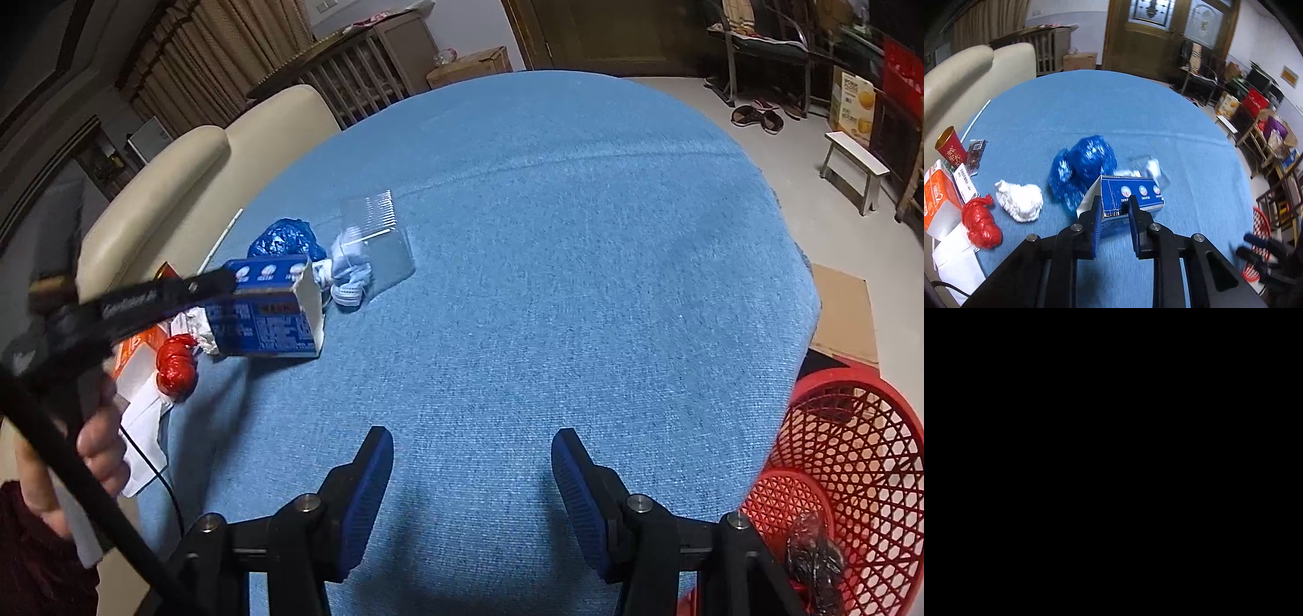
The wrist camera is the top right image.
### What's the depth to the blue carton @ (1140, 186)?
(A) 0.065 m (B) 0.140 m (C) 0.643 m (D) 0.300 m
(B)

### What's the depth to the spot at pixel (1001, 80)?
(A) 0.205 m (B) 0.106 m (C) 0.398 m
(C)

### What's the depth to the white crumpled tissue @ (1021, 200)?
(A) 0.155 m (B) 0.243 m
(A)

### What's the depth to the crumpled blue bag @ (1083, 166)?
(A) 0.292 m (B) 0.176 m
(B)

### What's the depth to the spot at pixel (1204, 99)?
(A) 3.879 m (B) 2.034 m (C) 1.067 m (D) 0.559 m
(B)

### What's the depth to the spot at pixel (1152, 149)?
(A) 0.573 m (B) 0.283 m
(B)

